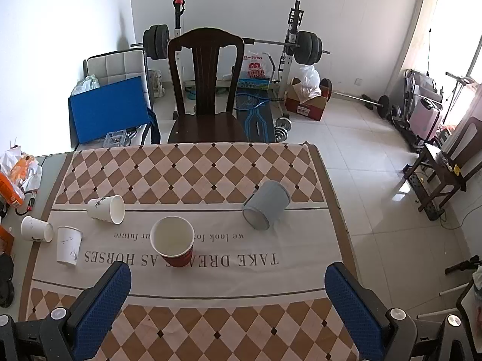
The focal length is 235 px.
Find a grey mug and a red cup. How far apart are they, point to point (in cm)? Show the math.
Grey mug: pixel (266, 209), depth ≈ 52.2 cm
Red cup: pixel (173, 242), depth ≈ 48.2 cm
Difference across the image ≈ 21.4 cm
Depth difference = 52.2 − 48.2 = 4.0 cm
Total distance = √(difference across the image² + depth difference²) = √(21.4² + 4.0²) = 21.8 cm
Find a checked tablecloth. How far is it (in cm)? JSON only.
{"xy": [214, 333], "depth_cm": 42.7}
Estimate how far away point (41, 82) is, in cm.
71.9
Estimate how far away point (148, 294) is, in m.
0.466
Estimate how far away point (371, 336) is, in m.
0.064
